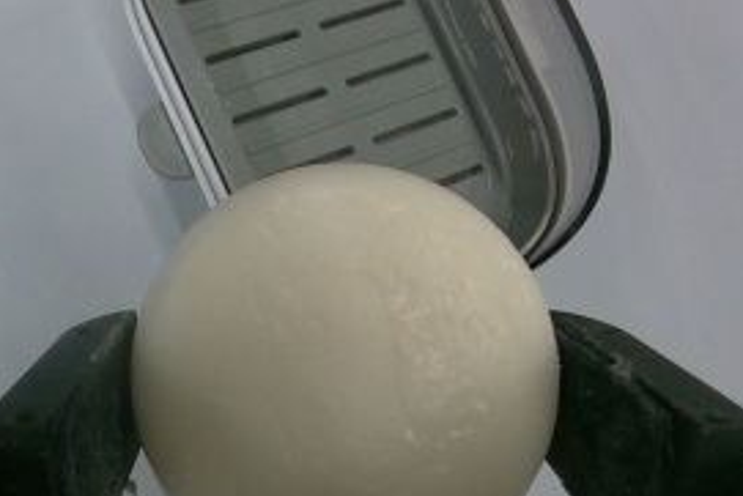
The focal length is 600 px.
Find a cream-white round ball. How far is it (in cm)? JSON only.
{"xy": [344, 349], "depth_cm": 7.8}
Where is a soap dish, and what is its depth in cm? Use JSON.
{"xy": [437, 83], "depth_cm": 15.4}
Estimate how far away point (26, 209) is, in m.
0.18
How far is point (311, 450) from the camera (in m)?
0.08
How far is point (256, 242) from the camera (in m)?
0.08
